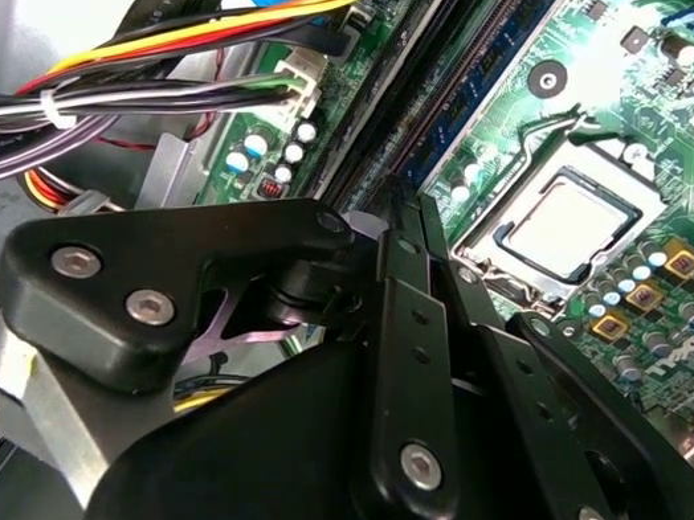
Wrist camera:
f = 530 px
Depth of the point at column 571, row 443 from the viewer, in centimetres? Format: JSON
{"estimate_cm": 8.4}

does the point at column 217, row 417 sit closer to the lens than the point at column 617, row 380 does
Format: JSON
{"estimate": true}

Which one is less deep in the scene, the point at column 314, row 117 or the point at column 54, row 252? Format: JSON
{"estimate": "point at column 54, row 252"}

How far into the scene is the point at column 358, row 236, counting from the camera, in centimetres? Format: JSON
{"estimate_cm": 12.9}

